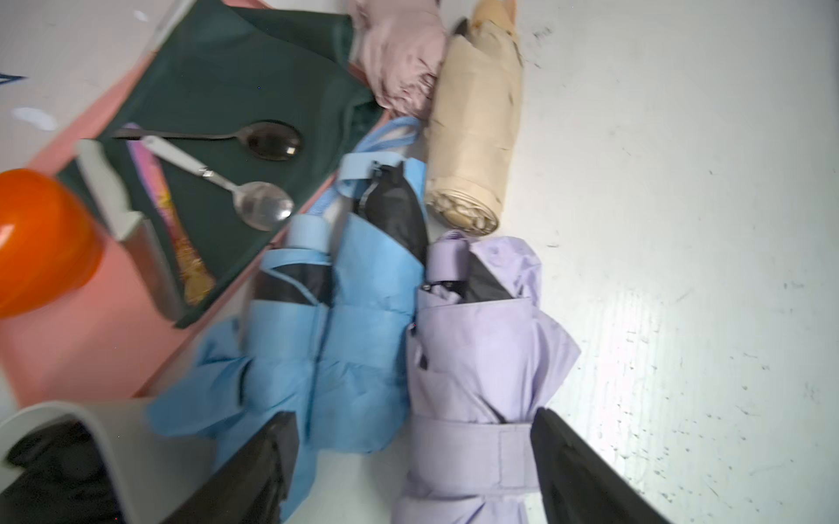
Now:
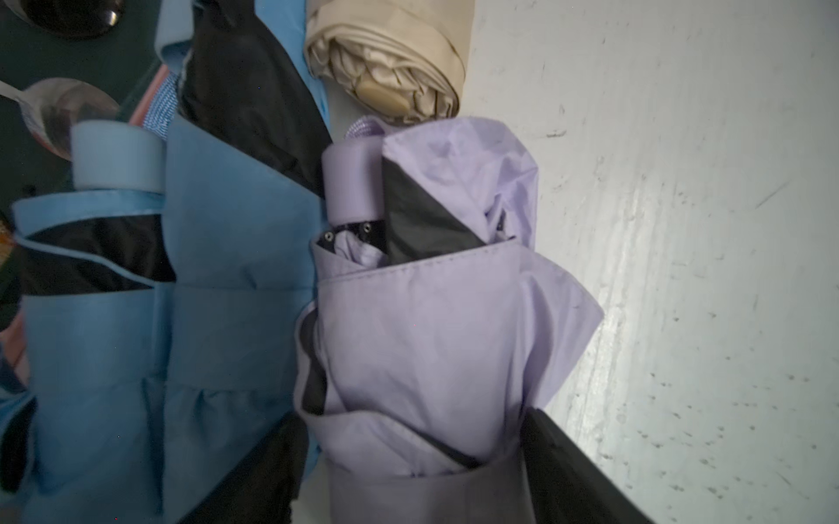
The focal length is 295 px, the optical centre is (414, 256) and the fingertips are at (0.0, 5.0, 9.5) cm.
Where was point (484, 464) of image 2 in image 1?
[510, 423]
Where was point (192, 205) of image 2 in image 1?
[364, 263]
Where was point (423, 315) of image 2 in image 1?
[481, 330]
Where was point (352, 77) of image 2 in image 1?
[444, 207]
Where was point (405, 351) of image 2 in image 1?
[471, 349]
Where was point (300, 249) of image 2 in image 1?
[410, 292]
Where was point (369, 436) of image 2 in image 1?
[450, 391]
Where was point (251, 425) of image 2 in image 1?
[376, 388]
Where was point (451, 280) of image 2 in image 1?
[496, 314]
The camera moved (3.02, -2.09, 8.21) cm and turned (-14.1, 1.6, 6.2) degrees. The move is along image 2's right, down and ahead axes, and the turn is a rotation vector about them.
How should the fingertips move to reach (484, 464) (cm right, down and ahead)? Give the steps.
Same point in image 1: (510, 423)
Lens distortion: small
Corrected for the turn = (510, 423) rotated by (14.1, -1.6, -6.2) degrees = (504, 327)
Disparity in y = 327 − 464 = -137 px
Pixels from centre = 327 − 256 = 71 px
Depth = (focal length × move down − pixels from centre × move ahead) / disparity = (295 × (-2.09) − 71 × 8.21) / (-137) = (-616.55 − 582.91) / (-137) = -1199.46 / (-137) = 8.8 cm
Right of the camera ≈ 2.1 cm
Down from the camera ≈ 5.8 cm
From the fingertips = (right, down, depth) − fingertips = (2.1, 5.8, 8.8) − (0.0, 5.0, 9.5) = (2.1, 0.8, -0.7) cm
Would closing now pinch that exact spot? maybe
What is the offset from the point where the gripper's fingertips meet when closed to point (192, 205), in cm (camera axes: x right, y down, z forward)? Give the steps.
Same point in image 1: (364, 263)
Lens distortion: small
Corrected for the turn = (364, 263) rotated by (14.1, -1.6, -6.2) degrees = (351, 195)
Disparity in x = 351 − 192 = 159 px
Pixels from centre = 351 − 414 = -63 px
Depth = (focal length × move right − pixels from centre × move ahead) / disparity = (295 × 3.02 − (-63) × 8.21) / 159 = (890.9 − (-517.23)) / 159 = 1408.13 / 159 = 8.9 cm
Right of the camera = (x − centre x) × depth / focal length = (192 − 414) × 8.9 / 295 = -6.7 cm
Down from the camera = (y − centre y) × depth / focal length = (205 − 256) × 8.9 / 295 = -1.5 cm
From the fingertips = (right, down, depth) − fingertips = (-6.7, -1.5, 8.9) − (0.0, 5.0, 9.5) = (-6.7, -6.5, -0.6) cm
Would closing now pinch that exact spot? no
